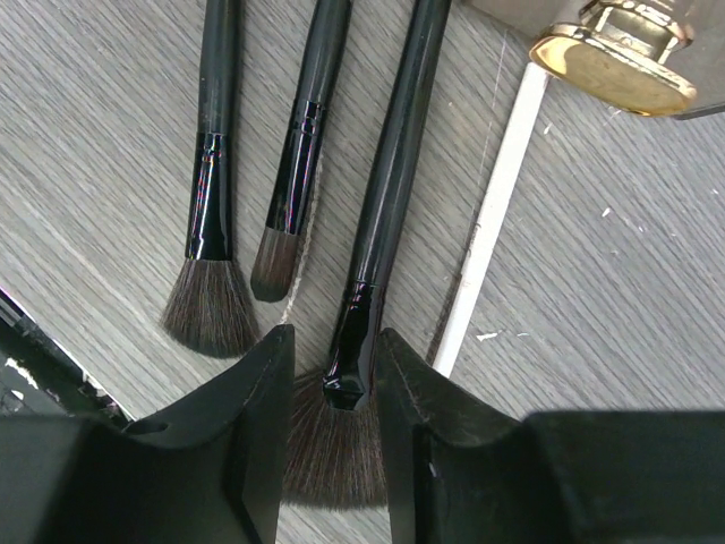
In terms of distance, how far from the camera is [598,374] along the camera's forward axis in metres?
0.18

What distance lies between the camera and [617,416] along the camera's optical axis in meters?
0.04

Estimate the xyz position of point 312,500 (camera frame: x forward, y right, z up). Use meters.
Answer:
(0.176, -0.018, -0.083)

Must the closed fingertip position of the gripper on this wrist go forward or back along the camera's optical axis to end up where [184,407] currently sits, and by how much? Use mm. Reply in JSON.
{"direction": "back", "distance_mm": 65}

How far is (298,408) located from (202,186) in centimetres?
8.1

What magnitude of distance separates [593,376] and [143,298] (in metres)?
0.16

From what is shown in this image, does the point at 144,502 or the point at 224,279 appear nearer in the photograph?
the point at 144,502

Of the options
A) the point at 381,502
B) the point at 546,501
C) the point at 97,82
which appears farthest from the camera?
the point at 381,502

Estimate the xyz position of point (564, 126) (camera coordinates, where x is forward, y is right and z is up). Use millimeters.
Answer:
(163, 66, 48)

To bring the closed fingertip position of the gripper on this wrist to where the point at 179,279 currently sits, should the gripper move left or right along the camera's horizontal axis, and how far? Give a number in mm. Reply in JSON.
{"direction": "left", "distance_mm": 50}

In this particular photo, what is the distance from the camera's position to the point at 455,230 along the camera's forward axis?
6.56 inches

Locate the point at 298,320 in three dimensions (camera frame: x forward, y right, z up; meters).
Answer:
(0.169, -0.022, -0.017)

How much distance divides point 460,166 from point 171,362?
0.394 feet

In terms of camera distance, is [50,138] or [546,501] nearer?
[546,501]

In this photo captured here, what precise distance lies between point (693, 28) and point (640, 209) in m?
0.07

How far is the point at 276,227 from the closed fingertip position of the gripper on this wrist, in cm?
4.0

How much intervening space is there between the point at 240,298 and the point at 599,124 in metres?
0.13

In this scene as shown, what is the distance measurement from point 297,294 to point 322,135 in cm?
5.3

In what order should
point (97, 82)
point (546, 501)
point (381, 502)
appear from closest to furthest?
point (546, 501)
point (97, 82)
point (381, 502)

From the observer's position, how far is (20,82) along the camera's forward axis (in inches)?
6.04

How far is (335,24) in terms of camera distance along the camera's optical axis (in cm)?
15.1

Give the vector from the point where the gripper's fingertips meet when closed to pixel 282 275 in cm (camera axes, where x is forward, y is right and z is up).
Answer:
(1.1, -1.7, 1.9)

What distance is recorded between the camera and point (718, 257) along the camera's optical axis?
17.2 centimetres

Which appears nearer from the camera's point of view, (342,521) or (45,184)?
(45,184)

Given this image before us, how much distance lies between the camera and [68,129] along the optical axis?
0.16m

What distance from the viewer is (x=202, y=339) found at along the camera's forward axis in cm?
15.7

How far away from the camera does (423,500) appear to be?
0.206 ft
